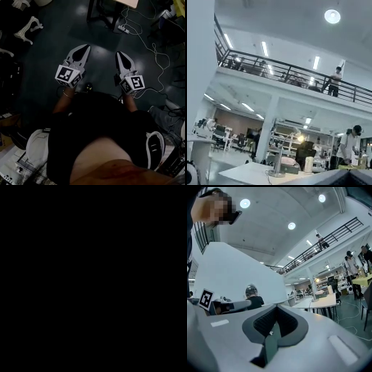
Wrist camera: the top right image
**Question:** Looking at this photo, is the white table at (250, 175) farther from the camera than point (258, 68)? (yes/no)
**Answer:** no

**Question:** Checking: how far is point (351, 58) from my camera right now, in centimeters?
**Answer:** roughly 452.9 centimeters

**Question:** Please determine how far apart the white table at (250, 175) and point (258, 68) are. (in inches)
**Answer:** roughly 174.0 inches

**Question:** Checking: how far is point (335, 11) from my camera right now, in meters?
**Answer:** roughly 3.282 meters

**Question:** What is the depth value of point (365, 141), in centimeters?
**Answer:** roughly 560.8 centimeters

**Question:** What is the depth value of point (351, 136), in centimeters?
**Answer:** roughly 222.1 centimeters

